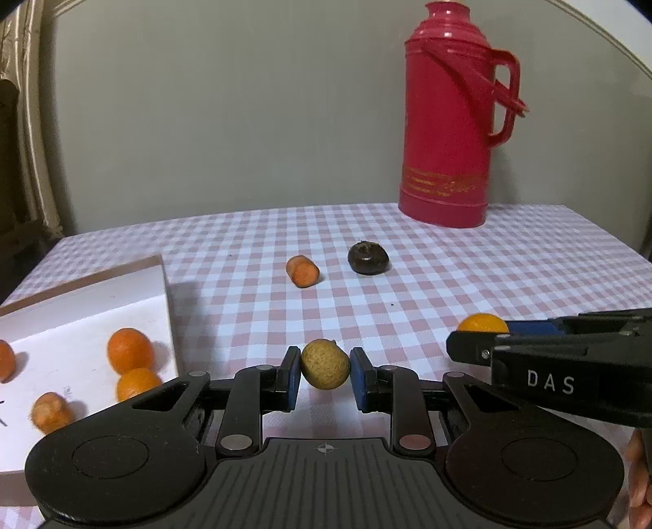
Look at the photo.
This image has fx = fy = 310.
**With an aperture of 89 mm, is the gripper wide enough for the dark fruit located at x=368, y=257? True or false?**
true

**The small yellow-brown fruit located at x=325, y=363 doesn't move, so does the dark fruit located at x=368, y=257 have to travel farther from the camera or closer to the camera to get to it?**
closer

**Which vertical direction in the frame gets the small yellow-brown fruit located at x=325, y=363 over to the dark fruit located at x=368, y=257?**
up

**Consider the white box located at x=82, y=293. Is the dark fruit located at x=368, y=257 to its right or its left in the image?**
right

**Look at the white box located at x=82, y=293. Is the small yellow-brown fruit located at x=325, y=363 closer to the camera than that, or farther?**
closer

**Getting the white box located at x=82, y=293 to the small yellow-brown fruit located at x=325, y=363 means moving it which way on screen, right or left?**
right

